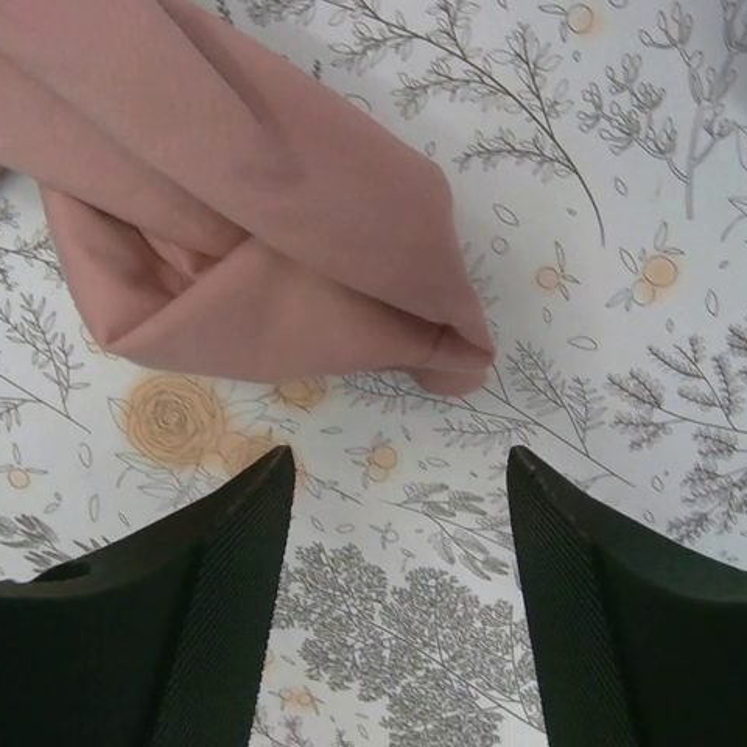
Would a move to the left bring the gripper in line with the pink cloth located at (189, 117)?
yes
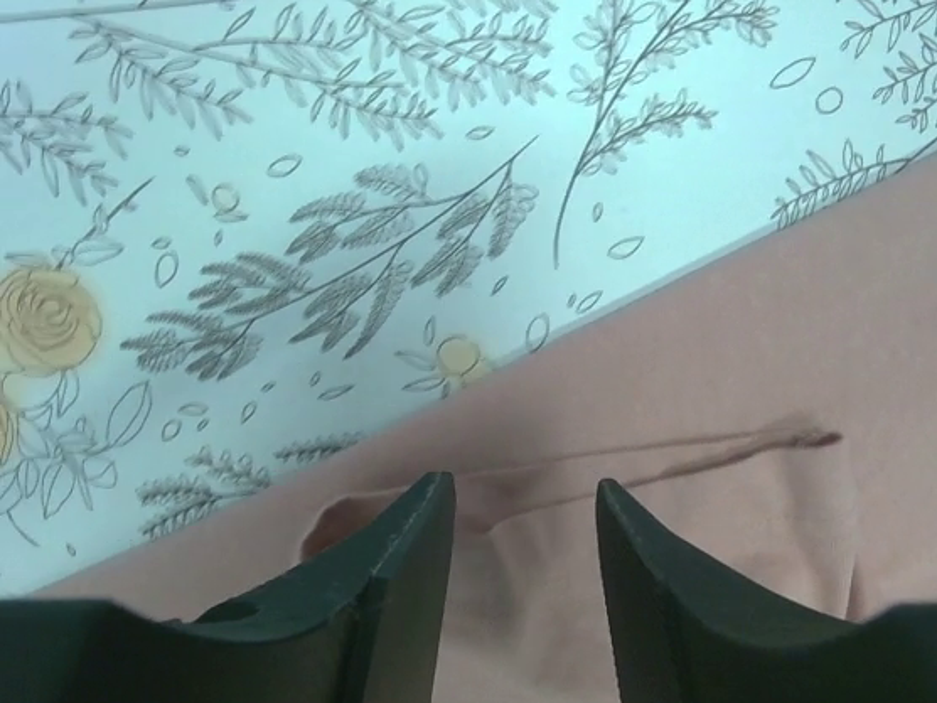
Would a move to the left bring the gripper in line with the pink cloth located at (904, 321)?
no
